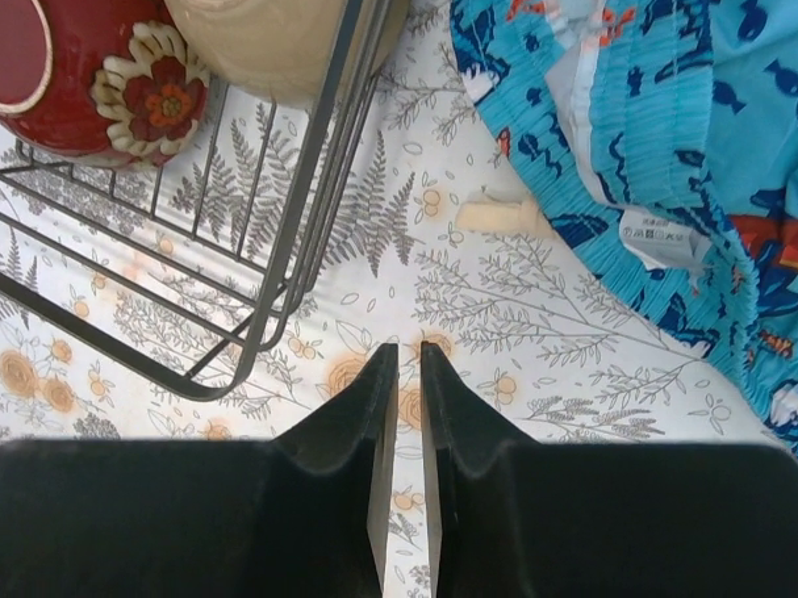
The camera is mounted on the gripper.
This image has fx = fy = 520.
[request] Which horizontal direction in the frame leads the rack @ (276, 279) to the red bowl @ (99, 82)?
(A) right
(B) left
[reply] (B)
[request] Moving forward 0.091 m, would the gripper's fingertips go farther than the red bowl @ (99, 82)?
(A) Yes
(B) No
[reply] (B)
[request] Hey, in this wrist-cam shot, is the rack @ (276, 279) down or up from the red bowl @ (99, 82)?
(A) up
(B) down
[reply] (B)
